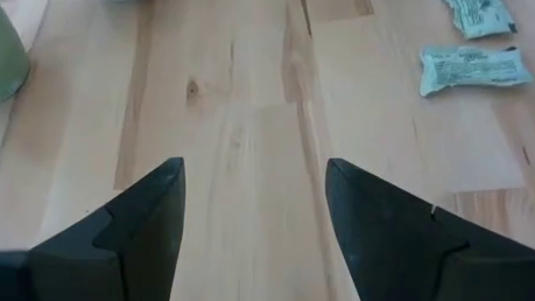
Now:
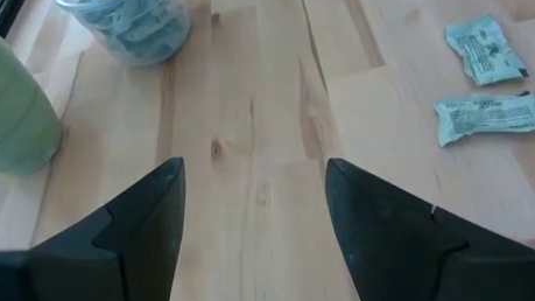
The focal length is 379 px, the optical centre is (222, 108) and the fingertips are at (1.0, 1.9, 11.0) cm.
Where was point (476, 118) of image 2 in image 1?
[460, 70]
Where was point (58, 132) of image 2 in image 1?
[25, 66]
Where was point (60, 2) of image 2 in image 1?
out of view
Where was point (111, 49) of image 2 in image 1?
out of view
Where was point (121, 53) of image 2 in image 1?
out of view
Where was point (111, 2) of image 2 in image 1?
out of view
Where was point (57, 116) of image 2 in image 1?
[25, 48]
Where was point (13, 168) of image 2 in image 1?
out of view
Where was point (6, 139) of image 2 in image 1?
out of view
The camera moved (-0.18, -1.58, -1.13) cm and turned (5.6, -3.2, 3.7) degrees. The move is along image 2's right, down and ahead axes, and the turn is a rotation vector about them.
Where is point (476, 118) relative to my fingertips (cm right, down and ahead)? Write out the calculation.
In image 1: (460, 70)
Lens distortion: small
Without the rotation = (460, 70) rotated by (-5.6, 3.2, -3.7) degrees = (487, 90)
Disparity in y = 90 - 118 = -28 px
Pixels from centre = 90 - 108 = -18 px
Depth = (focal length · move down - pixels from centre · move ahead) / disparity = (379 · (-1.58) - (-18) · (-1.13)) / (-28) = (-598.82 - 20.34) / (-28) = -619.16 / (-28) = 22.1 cm
Right of the camera ≈ 15.0 cm
Down from the camera ≈ 0.6 cm
Offset = (right, down, depth) - fingertips = (15.0, 0.6, 22.1) - (1.0, 1.9, 11.0) = (14.0, -1.3, 11.1) cm
Is that point where the fingertips would close? no
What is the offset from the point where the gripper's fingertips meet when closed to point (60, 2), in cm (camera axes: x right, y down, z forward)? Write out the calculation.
In image 1: out of view, so can't triangulate
Estimated depth ≈ 28.9 cm
Right of the camera = (x - centre x) · depth / focal length = (60 - 222) · 28.9 / 379 = -12.4 cm
Down from the camera = (y - centre y) · depth / focal length = (2 - 108) · 28.9 / 379 = -8.1 cm
Offset = (right, down, depth) - fingertips = (-12.4, -8.1, 28.9) - (1.0, 1.9, 11.0) = (-13.4, -10.0, 17.9) cm
Is that point where the fingertips would close? no
